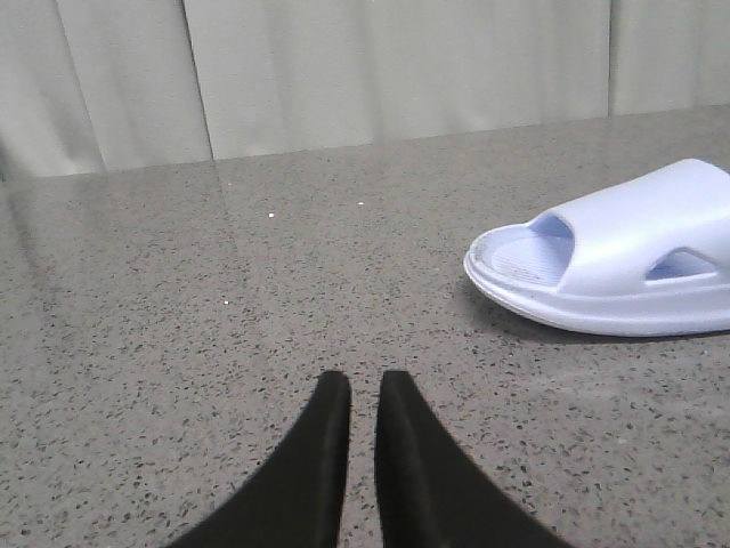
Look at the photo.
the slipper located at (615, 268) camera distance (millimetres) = 245
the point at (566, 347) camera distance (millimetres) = 254
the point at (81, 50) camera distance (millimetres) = 552
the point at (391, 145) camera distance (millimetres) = 599
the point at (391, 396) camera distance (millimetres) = 99
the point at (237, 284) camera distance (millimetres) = 345
